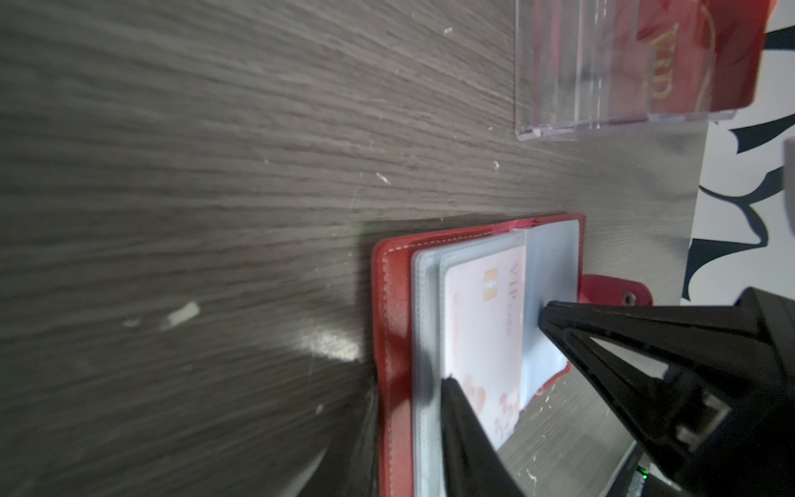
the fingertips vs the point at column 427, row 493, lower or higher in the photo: Higher.
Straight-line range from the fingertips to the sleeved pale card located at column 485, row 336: 0.043m.
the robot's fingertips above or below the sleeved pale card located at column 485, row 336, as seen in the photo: Below.
